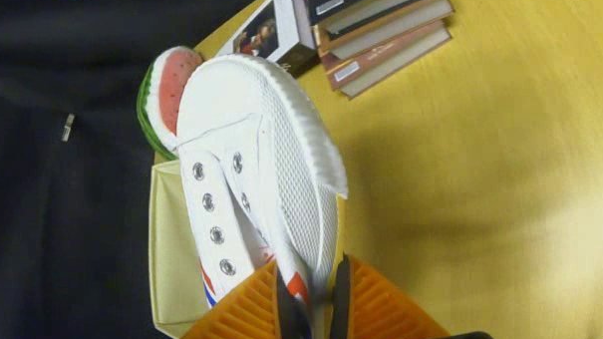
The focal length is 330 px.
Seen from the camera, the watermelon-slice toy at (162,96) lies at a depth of 62.9 cm.
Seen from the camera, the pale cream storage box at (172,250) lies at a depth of 39.7 cm.
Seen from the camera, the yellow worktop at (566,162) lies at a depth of 24.2 cm.
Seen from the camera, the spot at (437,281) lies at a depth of 31.7 cm.
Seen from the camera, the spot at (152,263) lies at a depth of 37.3 cm.
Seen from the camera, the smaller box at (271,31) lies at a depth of 47.3 cm.
